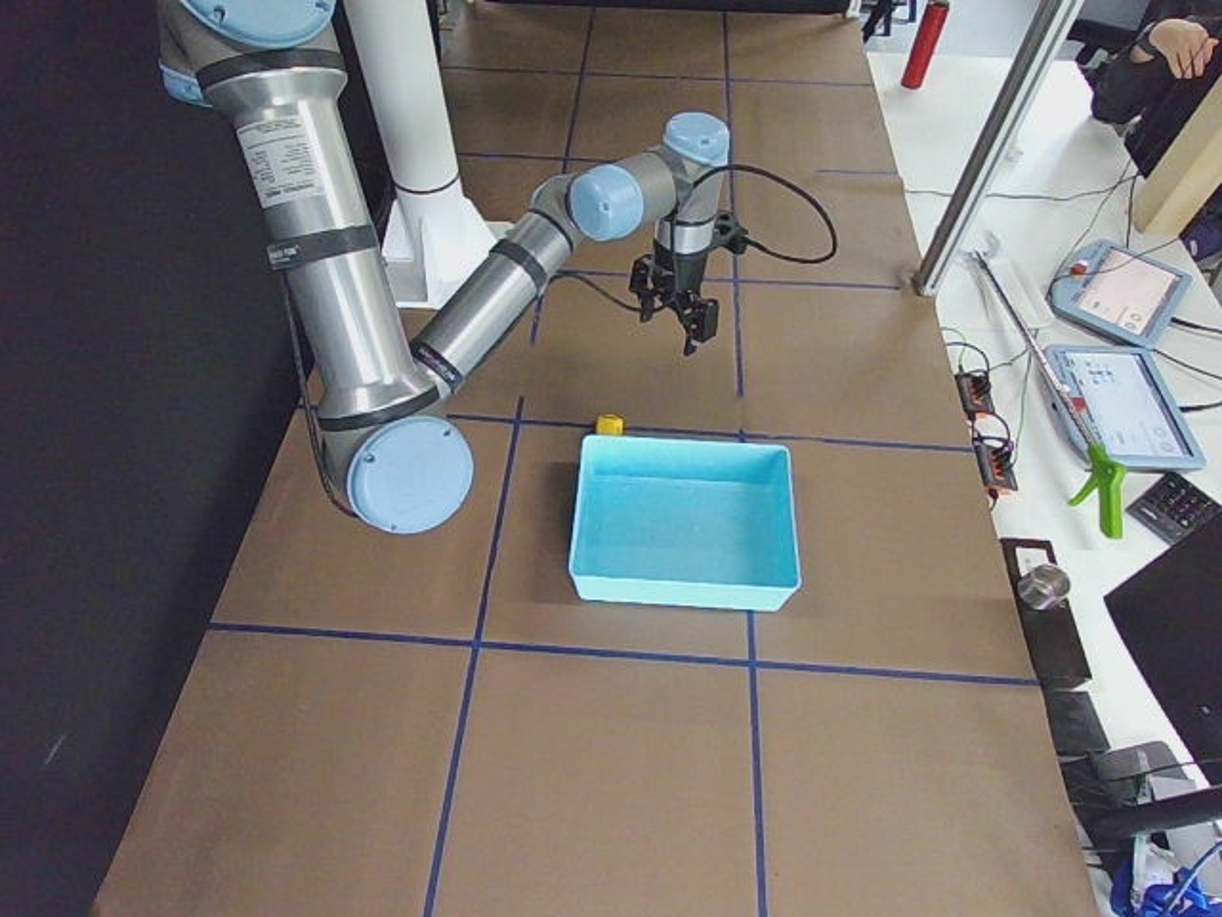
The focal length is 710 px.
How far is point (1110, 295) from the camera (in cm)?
187.4
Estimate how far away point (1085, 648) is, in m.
1.070
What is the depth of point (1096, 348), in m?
1.469
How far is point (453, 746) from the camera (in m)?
0.944
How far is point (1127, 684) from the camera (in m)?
1.091
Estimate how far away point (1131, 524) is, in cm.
124.7
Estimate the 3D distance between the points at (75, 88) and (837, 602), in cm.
116.8
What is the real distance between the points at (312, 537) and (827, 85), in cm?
174.2
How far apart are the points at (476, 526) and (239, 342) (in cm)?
53.8
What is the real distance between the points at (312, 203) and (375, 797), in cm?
73.0
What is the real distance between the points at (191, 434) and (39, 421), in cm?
31.0
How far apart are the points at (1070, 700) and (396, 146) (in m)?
1.392
